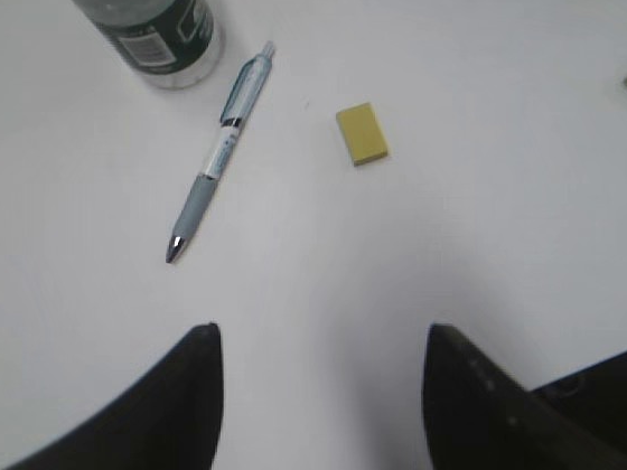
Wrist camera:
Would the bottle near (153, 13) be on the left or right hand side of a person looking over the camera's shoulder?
left
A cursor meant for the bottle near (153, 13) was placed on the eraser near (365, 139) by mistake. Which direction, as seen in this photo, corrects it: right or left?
left
